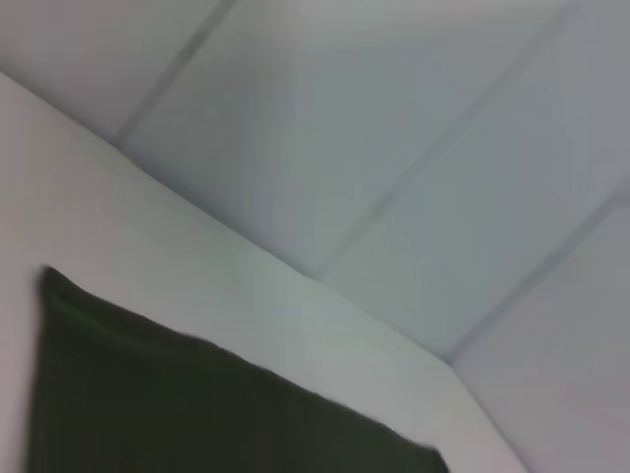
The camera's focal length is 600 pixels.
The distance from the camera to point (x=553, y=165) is 986 mm.
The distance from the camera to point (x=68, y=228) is 539 mm.
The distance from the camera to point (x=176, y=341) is 501 mm.
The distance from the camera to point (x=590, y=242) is 1053 mm.
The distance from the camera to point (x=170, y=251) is 655 mm.
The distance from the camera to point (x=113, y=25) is 739 mm.
